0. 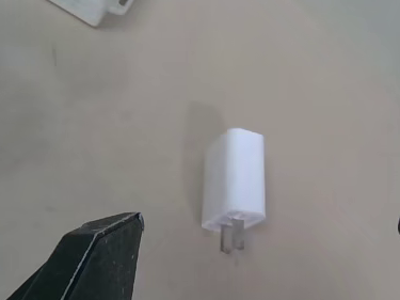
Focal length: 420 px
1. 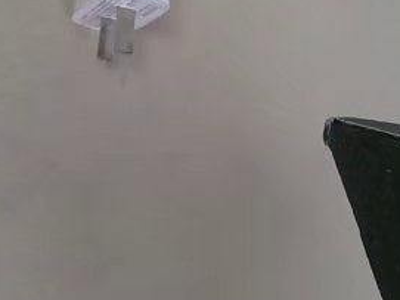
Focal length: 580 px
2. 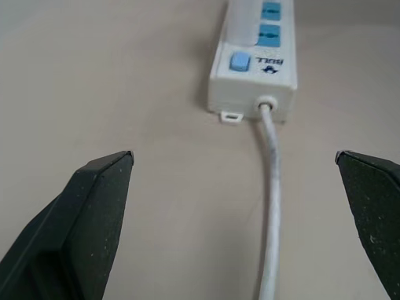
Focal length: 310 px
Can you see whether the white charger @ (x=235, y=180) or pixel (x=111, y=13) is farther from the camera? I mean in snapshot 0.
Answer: pixel (x=111, y=13)
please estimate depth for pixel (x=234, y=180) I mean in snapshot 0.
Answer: 212 mm
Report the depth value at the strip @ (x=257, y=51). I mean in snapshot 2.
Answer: 216 mm
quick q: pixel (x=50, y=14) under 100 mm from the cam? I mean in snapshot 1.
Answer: nope
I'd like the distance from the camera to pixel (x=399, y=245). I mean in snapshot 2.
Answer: 71 mm
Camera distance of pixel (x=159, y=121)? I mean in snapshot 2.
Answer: 219 mm
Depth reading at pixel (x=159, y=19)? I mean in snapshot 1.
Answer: 221 mm
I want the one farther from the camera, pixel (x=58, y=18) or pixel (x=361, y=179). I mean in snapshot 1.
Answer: pixel (x=58, y=18)
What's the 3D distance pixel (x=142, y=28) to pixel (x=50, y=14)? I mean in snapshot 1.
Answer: 35 mm
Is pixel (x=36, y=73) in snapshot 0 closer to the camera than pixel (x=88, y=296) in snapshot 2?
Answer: nope
